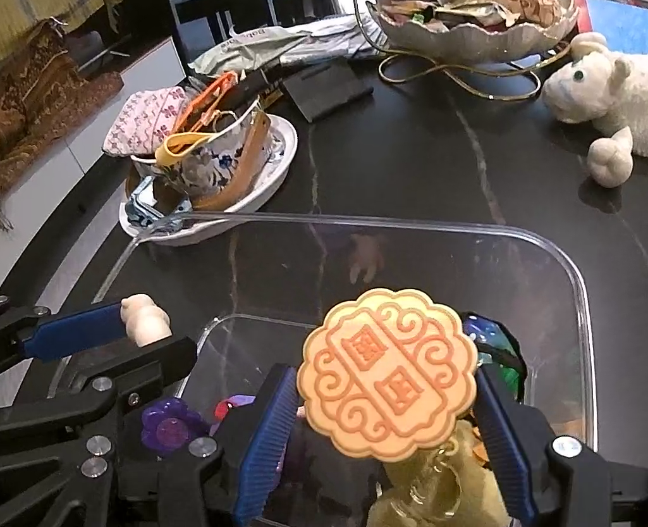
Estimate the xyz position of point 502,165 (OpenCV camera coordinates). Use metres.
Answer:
(0.164, -0.093, 0.328)

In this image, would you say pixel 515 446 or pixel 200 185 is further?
pixel 200 185

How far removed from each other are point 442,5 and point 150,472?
52.0 centimetres

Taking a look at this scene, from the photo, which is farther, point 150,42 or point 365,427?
point 150,42

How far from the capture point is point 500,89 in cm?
42.6

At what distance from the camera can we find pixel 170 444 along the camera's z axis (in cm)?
20.0

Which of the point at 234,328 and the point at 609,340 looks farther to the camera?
the point at 234,328

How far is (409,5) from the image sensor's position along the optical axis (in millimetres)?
402

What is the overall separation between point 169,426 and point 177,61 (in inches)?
65.15

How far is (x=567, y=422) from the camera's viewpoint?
0.111 metres

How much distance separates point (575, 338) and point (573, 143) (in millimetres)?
307

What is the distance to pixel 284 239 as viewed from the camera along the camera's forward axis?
0.207 meters

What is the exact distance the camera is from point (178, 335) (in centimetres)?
14.1

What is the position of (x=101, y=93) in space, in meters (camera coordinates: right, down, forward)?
(-0.800, -0.577, 1.102)

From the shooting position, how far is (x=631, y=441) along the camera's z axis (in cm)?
15.2

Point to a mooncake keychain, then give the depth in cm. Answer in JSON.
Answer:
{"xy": [389, 371], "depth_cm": 11.2}

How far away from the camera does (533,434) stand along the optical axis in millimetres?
73

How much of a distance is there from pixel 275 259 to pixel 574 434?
0.576 feet
